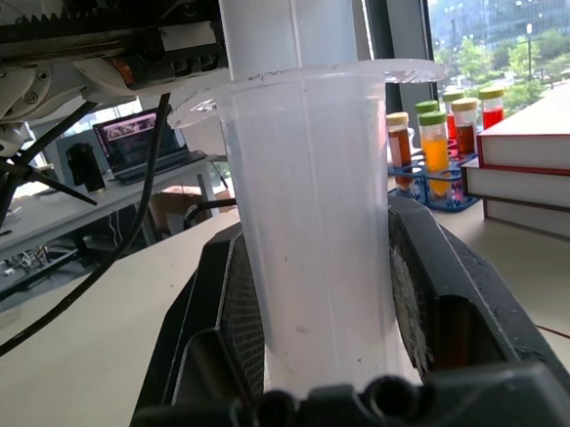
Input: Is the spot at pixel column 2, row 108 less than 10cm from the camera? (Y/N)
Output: N
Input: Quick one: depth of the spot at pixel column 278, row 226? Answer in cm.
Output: 7.8cm
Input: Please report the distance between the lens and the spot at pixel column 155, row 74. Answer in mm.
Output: 117mm
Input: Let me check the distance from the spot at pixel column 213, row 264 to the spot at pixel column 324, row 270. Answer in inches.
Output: 0.9in
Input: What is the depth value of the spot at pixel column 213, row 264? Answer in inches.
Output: 3.0in
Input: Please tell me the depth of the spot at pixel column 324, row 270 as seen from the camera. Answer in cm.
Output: 7.9cm
